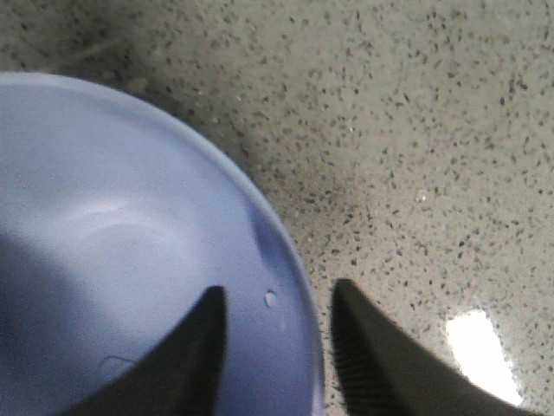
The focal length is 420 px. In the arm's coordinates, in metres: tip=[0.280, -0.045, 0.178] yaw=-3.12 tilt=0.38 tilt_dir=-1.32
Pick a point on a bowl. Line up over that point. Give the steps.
Bowl: at (112, 243)
Spot straight below the gripper: (289, 293)
Gap right in the image ~ -0.073 m
Gap up in the image ~ 0.017 m
Image right, in the arm's axes = (cos(yaw), sin(yaw)) = (cos(-3.12), sin(-3.12)) = (-1.000, -0.022)
Image up, in the arm's axes = (-sin(yaw), cos(yaw)) = (0.022, -1.000)
Move = gap right * image right + gap up * image up = -0.073 * (-1.000, -0.022) + 0.017 * (0.022, -1.000) = (0.073, -0.015) m
New position = tip + move = (0.280, -0.045) + (0.073, -0.015) = (0.353, -0.060) m
Distance to move = sqrt(0.073**2 + (-0.015)**2) = 0.075 m
Lined up already (within 0.02 m)? 0.075 >= 0.02, so no
